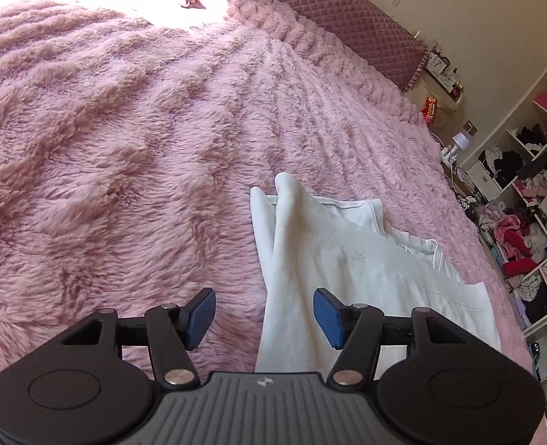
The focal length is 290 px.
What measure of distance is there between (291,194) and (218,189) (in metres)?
0.064

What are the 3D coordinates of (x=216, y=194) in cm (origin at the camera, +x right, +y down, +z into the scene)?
(-4.7, -2.3, 23.0)

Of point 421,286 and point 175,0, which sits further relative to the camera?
point 175,0

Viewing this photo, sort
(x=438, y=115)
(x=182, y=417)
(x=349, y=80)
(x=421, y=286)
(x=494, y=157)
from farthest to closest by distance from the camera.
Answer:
(x=494, y=157)
(x=438, y=115)
(x=349, y=80)
(x=421, y=286)
(x=182, y=417)

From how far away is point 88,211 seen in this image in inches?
5.95

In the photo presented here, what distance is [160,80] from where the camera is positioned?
31.5 centimetres

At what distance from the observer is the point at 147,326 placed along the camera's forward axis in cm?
8.2

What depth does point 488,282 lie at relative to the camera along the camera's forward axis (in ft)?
1.838

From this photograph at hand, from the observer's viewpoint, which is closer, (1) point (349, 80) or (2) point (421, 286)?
(2) point (421, 286)

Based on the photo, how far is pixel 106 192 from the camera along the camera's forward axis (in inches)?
6.54

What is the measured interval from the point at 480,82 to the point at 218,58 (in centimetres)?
229.7

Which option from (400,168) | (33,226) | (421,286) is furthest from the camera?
(400,168)

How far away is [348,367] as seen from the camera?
6.2 centimetres

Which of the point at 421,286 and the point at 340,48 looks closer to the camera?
the point at 421,286

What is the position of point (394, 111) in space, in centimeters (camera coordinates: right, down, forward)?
(59.5, -54.3, 124.6)

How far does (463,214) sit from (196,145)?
0.901 m

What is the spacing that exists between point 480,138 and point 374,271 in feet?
8.566

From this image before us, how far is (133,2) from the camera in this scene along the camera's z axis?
51.5cm

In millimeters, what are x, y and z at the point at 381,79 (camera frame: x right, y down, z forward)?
(618, -805, 1396)

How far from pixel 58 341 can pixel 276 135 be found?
0.361 meters

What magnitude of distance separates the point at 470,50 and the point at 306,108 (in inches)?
80.09

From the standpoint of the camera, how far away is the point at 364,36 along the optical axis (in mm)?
1389

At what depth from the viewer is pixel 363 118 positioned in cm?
87.6
